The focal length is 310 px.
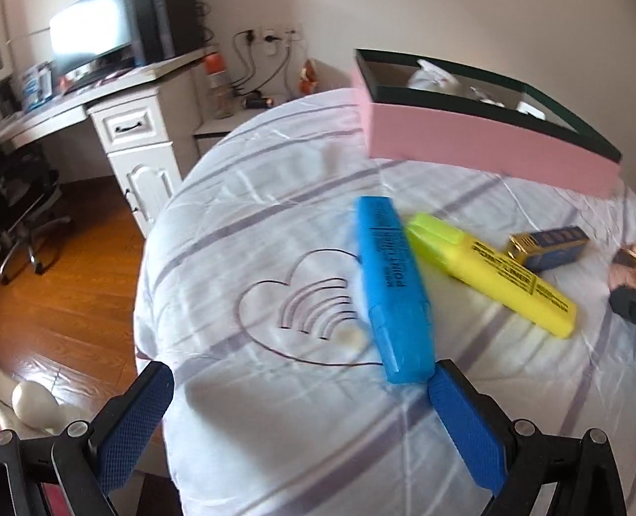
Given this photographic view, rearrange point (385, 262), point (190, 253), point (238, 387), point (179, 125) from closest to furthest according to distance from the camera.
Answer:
1. point (238, 387)
2. point (385, 262)
3. point (190, 253)
4. point (179, 125)

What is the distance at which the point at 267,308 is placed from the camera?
12.7cm

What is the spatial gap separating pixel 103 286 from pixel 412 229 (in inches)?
50.98

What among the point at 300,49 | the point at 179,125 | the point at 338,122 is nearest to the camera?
the point at 338,122

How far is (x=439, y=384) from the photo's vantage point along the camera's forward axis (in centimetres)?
9.4

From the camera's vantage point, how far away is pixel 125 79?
0.682m

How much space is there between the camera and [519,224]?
17.3 centimetres

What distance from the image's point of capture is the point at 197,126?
1.012 meters

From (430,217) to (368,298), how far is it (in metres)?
0.059

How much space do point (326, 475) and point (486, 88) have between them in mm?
493

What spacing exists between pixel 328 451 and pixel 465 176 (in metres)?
0.208

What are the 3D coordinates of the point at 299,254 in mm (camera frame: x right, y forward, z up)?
(-9, 149, 2)

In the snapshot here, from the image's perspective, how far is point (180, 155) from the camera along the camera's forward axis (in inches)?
36.62

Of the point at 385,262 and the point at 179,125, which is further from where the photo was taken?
the point at 179,125

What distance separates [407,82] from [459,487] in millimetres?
448

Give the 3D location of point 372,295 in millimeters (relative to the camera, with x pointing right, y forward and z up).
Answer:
(22, 119, -14)

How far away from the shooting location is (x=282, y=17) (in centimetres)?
96.7

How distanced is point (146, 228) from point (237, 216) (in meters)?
1.174

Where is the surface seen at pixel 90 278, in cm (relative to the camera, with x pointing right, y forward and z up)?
(-99.0, 106.9, -7.4)

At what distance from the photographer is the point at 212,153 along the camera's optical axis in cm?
23.9

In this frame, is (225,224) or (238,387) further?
(225,224)

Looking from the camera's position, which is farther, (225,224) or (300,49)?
(300,49)

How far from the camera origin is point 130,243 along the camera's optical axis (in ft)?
3.964
